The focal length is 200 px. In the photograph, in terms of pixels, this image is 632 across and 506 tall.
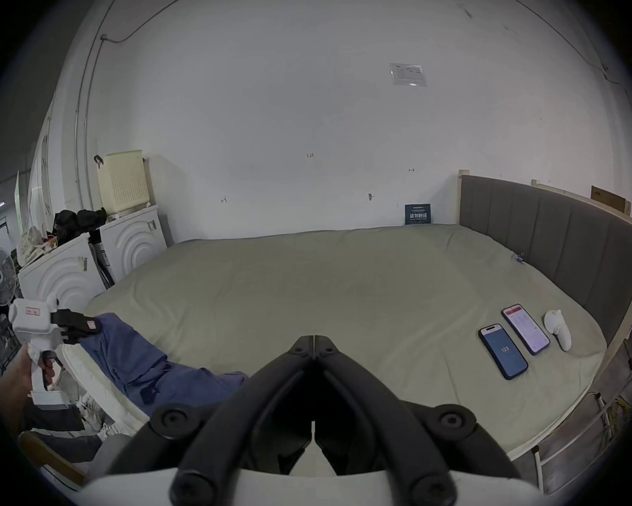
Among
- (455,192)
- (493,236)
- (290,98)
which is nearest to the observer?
(493,236)

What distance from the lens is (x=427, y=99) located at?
874mm

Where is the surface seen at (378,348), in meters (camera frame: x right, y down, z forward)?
(0.130, 0.199, 0.379)

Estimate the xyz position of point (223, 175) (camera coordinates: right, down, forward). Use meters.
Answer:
(-0.624, -0.521, 1.200)

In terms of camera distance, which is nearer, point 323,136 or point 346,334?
point 346,334

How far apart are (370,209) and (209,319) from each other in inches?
41.07

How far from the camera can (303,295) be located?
1.933ft

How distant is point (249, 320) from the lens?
50.1 cm

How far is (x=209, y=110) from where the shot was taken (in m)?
1.018

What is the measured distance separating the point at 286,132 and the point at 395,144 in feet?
2.153

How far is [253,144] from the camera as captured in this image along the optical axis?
110.7 centimetres

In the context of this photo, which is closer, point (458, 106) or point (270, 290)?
point (270, 290)

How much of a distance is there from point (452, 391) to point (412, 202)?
111.6 centimetres

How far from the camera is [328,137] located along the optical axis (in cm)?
105.3

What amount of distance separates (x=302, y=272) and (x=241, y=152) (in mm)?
923

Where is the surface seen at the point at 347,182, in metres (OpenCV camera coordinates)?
(0.185, -0.418, 1.148)

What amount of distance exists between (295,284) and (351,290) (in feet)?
0.604

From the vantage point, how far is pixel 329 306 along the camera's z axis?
0.528 metres

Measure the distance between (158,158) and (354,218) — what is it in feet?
5.271

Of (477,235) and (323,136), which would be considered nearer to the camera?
(477,235)

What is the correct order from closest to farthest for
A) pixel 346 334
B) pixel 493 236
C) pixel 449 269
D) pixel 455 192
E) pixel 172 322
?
1. pixel 346 334
2. pixel 172 322
3. pixel 449 269
4. pixel 493 236
5. pixel 455 192

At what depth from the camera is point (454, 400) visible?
22.8cm

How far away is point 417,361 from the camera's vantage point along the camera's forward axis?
328 mm
